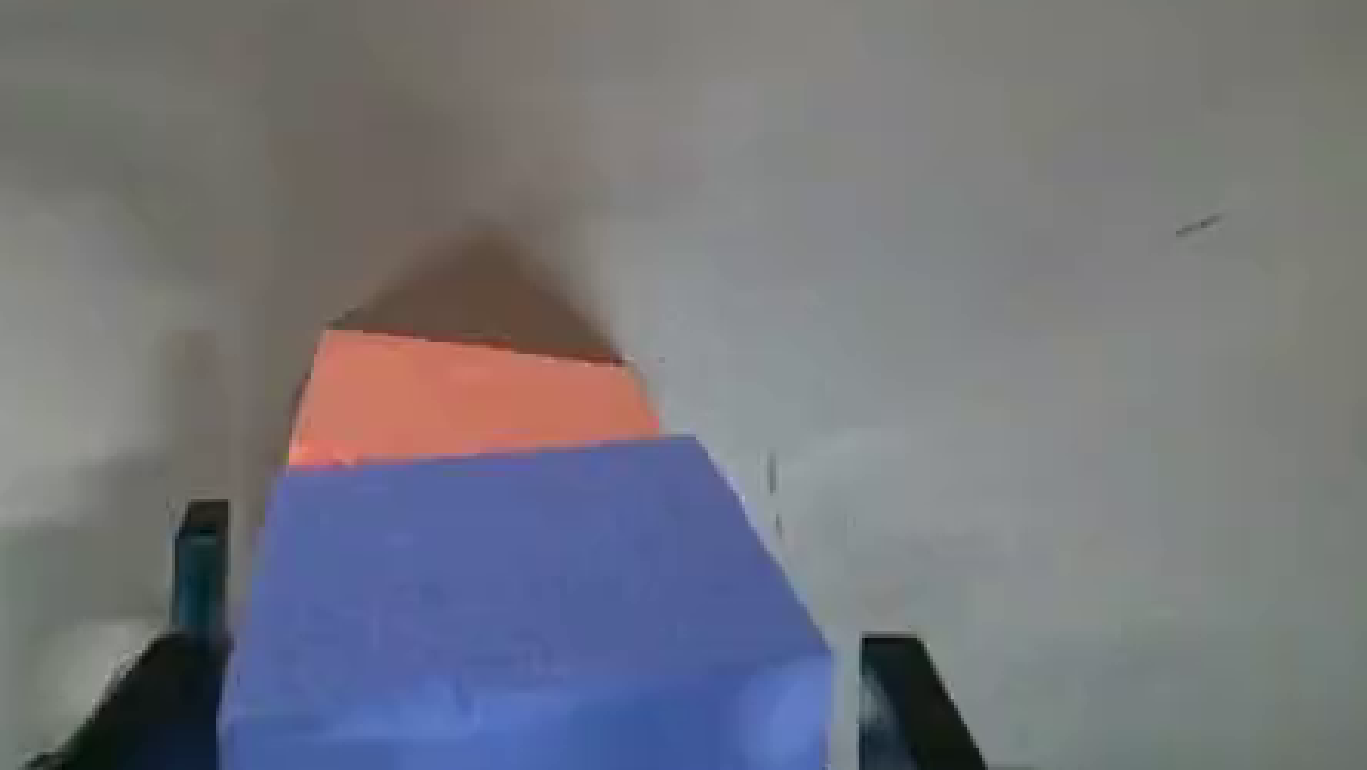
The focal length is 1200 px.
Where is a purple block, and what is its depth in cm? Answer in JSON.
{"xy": [515, 648], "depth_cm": 11.8}
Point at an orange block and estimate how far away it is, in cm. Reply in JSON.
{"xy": [466, 398], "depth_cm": 20.1}
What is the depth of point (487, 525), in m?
0.144
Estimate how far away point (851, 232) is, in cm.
23.6
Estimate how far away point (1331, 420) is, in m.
0.264
